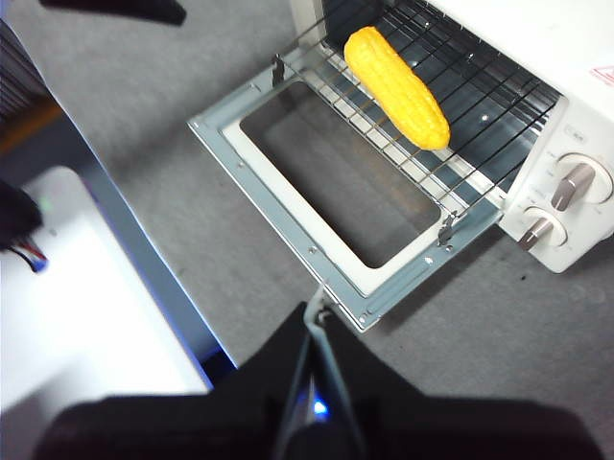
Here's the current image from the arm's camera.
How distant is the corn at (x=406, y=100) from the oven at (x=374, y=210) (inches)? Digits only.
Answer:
4.8
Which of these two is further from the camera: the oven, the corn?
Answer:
oven
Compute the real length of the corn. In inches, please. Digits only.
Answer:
5.1
